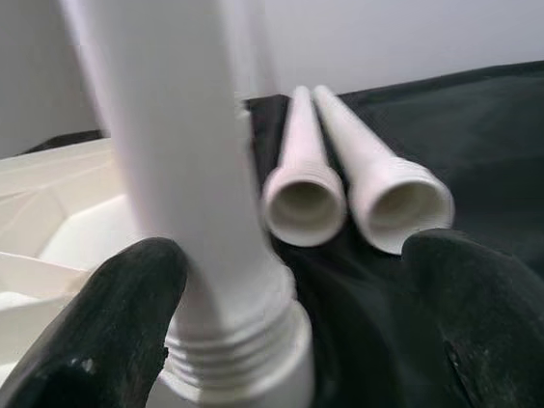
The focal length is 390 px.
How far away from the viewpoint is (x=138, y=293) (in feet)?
0.233

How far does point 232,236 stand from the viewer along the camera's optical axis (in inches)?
4.00

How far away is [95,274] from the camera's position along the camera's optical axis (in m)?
0.073

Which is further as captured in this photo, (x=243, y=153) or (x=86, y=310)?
(x=243, y=153)

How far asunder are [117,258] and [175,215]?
19mm

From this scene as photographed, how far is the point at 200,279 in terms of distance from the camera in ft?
0.328

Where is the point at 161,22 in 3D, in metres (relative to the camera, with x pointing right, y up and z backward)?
(-0.022, 0.037, -0.079)

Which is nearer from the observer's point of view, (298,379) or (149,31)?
(149,31)

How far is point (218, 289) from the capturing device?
10.2 cm

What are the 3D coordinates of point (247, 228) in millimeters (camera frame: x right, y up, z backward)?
(-7, -7, -105)

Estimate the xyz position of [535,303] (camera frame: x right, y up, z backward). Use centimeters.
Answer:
(4.2, -1.6, -6.3)

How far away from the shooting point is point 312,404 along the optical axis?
0.132 meters

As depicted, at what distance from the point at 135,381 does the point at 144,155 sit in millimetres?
47

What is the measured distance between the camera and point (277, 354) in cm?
11.4

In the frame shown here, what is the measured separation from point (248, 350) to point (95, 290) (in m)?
0.053

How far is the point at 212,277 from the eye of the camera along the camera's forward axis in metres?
0.101

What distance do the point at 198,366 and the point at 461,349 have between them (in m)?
0.068

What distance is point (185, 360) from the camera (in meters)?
0.108

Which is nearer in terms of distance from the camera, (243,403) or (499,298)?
(499,298)

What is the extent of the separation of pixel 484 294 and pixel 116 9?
0.088m

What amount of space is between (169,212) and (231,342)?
0.129 ft
